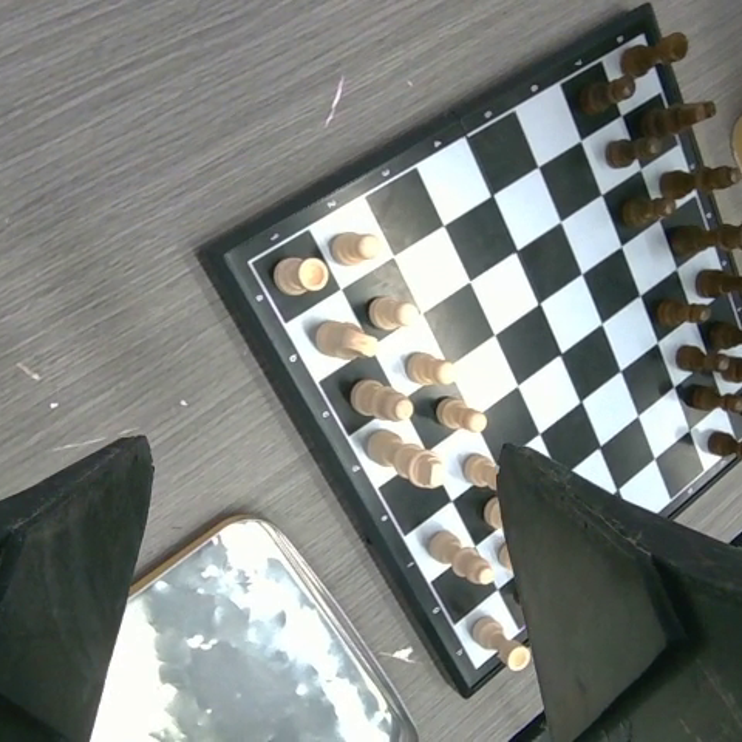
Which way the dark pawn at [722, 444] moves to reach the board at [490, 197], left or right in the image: left.
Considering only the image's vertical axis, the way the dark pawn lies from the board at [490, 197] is down.
